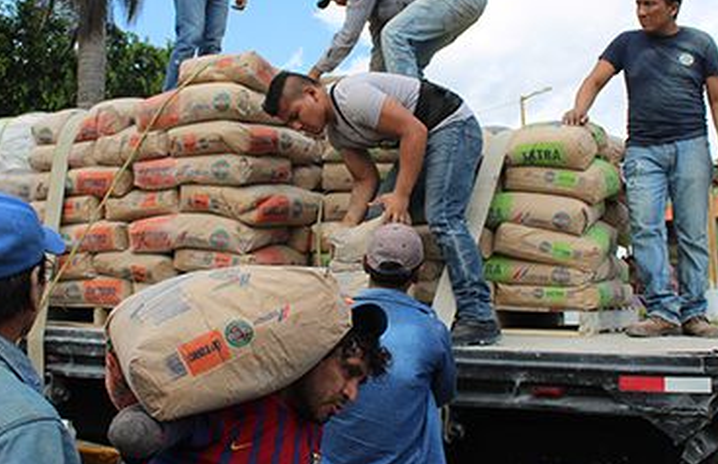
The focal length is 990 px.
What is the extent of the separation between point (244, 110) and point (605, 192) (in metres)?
1.71

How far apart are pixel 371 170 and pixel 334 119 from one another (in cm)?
35

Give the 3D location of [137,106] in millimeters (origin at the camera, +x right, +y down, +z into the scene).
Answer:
(-1125, -639, 4997)

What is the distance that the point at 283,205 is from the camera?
182 inches

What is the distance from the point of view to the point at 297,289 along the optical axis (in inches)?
83.1

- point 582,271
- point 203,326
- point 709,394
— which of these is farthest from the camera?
point 582,271

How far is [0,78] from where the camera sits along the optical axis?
20926mm

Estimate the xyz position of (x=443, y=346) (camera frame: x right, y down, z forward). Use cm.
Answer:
(28, 38, 331)

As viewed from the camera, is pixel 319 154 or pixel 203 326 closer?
pixel 203 326

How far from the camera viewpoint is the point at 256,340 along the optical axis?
2.03 metres

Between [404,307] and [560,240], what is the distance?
1229 millimetres

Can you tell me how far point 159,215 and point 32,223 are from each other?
3.10 m

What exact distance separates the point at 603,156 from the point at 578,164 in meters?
0.46

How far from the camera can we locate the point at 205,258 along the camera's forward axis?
15.0 feet

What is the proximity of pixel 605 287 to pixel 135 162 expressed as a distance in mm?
2339

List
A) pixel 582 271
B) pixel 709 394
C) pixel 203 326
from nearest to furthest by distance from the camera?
1. pixel 203 326
2. pixel 709 394
3. pixel 582 271

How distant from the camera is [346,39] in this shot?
4.99 m

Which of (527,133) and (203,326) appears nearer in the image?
(203,326)

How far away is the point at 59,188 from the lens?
200 inches

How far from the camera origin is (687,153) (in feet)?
15.2

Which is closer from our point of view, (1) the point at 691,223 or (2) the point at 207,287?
(2) the point at 207,287

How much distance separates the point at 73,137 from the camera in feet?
17.0

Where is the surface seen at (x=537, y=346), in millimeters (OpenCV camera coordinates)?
(696, 443, 3889)
